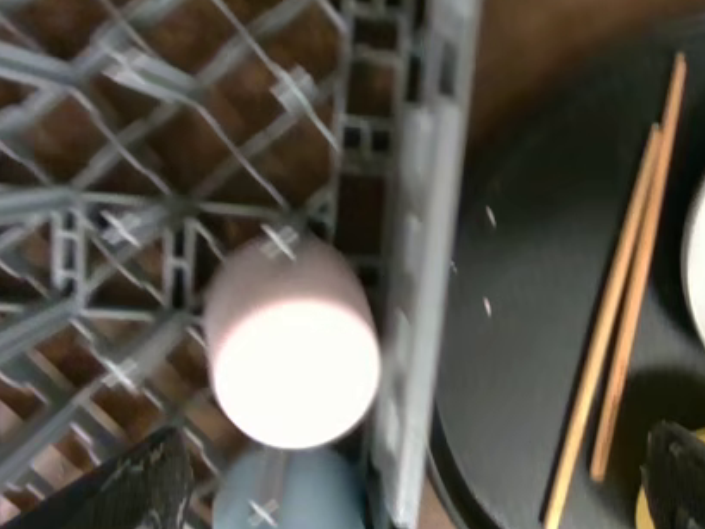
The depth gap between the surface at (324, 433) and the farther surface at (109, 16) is 6.2 centimeters.
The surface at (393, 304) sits 24.7 centimeters from the camera.
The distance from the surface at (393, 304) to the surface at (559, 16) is 17.4 centimeters.
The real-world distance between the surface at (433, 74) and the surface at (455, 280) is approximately 12.3 centimeters.
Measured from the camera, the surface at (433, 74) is 20.4 centimeters away.
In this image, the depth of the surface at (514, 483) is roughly 31.8 centimeters.
